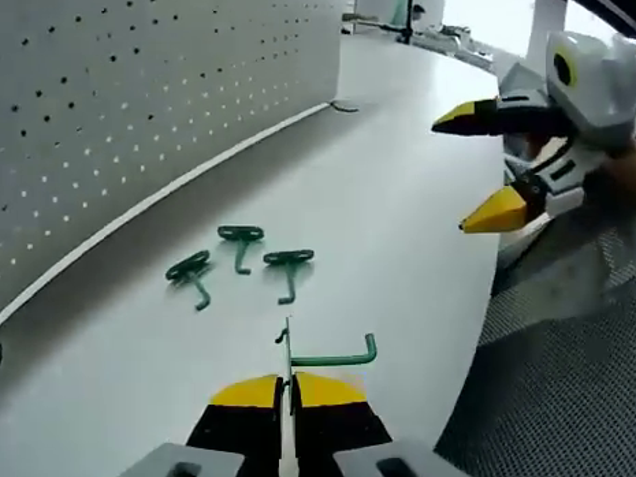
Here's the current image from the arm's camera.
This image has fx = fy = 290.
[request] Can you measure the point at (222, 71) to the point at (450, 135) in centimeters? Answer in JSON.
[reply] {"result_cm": 42.5}
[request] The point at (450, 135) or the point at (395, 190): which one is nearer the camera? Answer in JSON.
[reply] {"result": "point at (395, 190)"}
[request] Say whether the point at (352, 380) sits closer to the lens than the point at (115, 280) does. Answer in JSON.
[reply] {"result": true}
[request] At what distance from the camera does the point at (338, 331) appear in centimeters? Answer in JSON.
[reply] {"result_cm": 22.0}
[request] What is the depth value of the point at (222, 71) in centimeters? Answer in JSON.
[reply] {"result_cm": 29.5}
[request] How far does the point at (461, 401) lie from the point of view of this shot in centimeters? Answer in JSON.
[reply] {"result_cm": 18.3}
